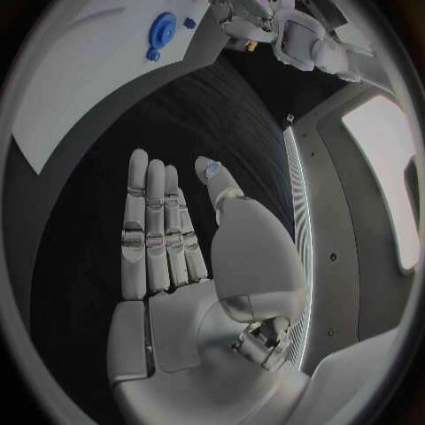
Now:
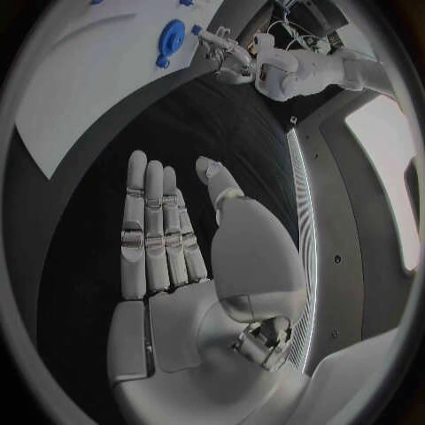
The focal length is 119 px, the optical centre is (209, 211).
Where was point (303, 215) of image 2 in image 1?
[299, 214]
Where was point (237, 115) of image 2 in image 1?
[234, 112]
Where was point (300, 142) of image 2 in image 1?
[297, 140]
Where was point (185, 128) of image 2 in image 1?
[180, 124]
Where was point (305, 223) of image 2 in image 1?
[301, 222]
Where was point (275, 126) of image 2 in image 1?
[272, 124]
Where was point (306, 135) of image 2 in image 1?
[303, 134]
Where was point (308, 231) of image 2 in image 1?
[304, 230]
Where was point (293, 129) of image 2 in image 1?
[290, 127]
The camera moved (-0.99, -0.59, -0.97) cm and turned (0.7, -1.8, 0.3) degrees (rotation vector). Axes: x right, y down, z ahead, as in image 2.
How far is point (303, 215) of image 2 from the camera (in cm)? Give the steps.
In image 1: (299, 214)
Lens distortion: too large to triangulate
Depth by eye ≈ 135.0 cm
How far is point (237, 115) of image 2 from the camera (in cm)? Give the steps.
In image 1: (234, 112)
Lens distortion: too large to triangulate
Depth by eye ≈ 116.2 cm
